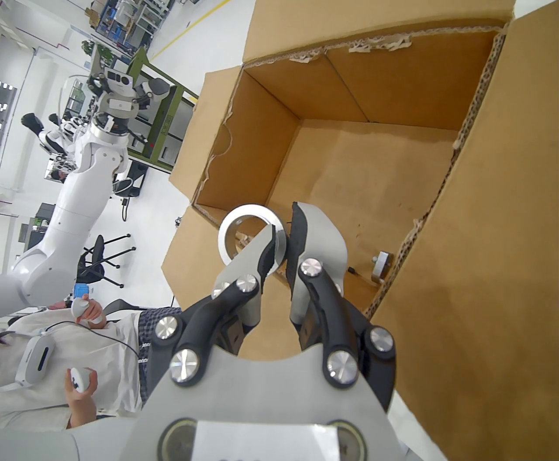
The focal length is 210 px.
Query: which is deeper the spot at (304, 108) or the spot at (460, 170)
Result: spot at (304, 108)
Query: Which is nearer in depth, the spot at (376, 109) or the spot at (182, 166)?
Result: spot at (376, 109)
Query: What's the camera depth reading for the spot at (112, 285) in centimeters? No need to be exact.
Result: 294
Query: Can you estimate how far the spot at (112, 285) is from the spot at (460, 170) in centimeters? No need to be exact.
Result: 386
Query: How much farther than the spot at (189, 390) is the spot at (485, 295) from the camera in centimeters? No need to be exact.
Result: 4
Query: Tell me the distance between the spot at (182, 166) and the spot at (304, 108). Use centimeters. No need to be exact.
Result: 25
